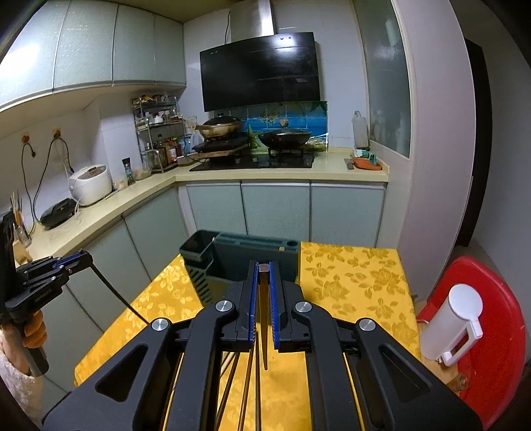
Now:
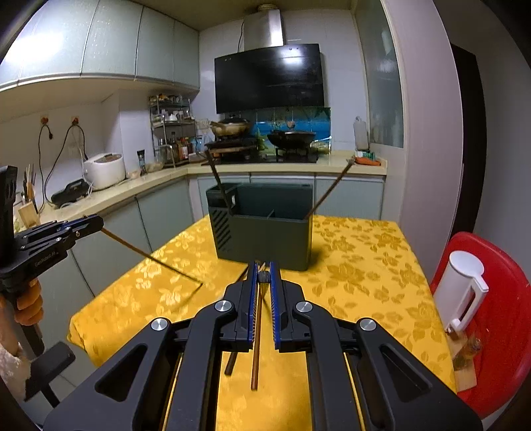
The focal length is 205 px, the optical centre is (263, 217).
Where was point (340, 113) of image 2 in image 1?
[338, 109]
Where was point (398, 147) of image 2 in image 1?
[403, 155]
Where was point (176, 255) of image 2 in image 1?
[162, 298]
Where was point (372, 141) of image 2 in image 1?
[372, 139]
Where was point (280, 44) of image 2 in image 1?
[271, 33]
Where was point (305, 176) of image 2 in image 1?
[299, 183]
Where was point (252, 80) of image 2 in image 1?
[241, 74]
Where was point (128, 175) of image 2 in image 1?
[115, 186]
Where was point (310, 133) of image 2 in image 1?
[305, 132]
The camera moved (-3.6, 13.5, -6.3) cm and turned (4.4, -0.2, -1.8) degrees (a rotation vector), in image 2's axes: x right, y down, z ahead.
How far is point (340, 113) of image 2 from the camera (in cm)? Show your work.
Match in image 1: (338, 109)
Lens distortion: too large to triangulate
Estimated depth ≈ 133.8 cm
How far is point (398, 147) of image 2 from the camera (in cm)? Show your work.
Match in image 1: (403, 155)
Lens distortion: too large to triangulate
Estimated depth ≈ 73.8 cm
